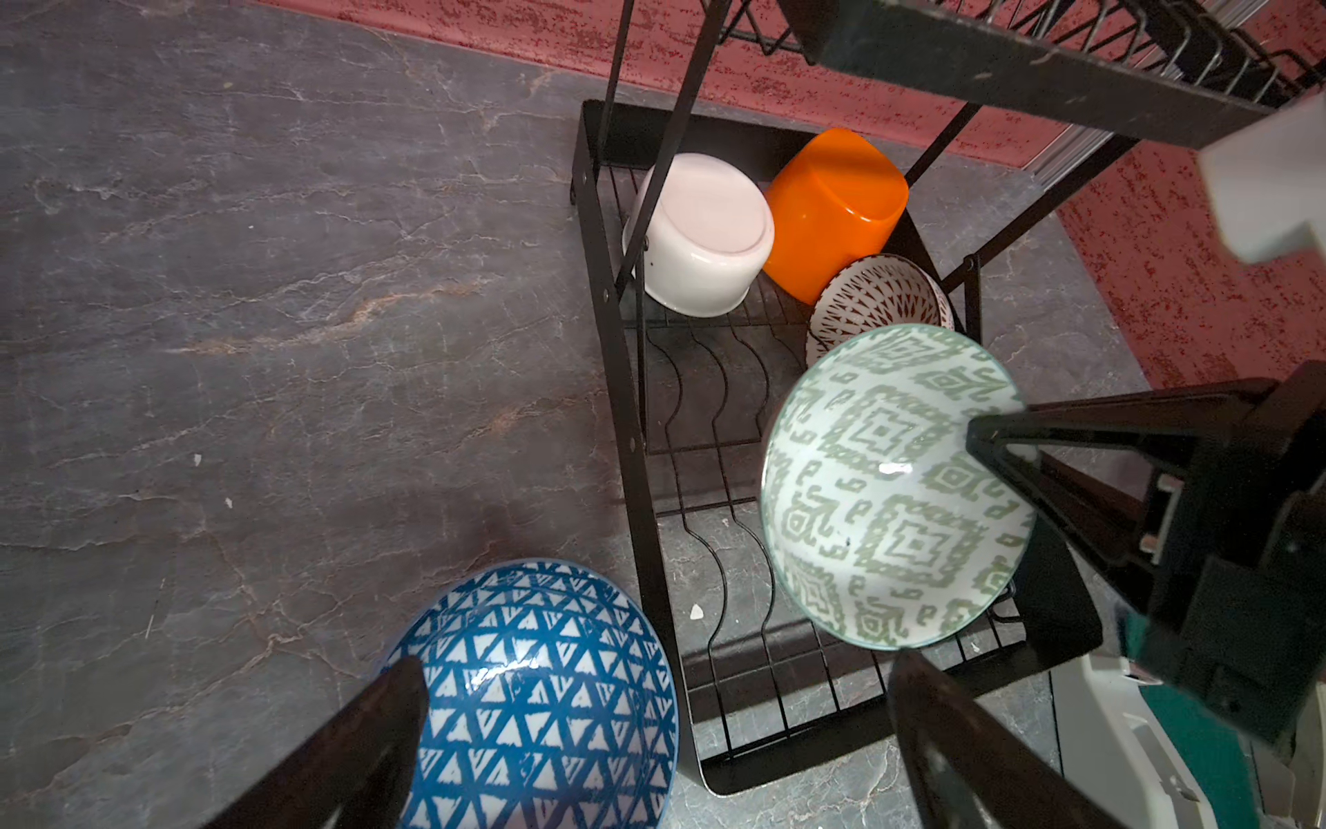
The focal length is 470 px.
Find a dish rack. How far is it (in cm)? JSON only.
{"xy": [784, 698], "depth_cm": 28.7}
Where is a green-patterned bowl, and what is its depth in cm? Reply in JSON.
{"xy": [895, 528], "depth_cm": 22.2}
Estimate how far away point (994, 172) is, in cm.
62.7
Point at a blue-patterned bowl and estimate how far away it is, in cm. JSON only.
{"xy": [550, 729], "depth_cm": 21.5}
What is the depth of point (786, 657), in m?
0.296
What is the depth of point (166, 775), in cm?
20.2
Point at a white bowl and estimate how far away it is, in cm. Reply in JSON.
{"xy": [711, 226], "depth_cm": 31.8}
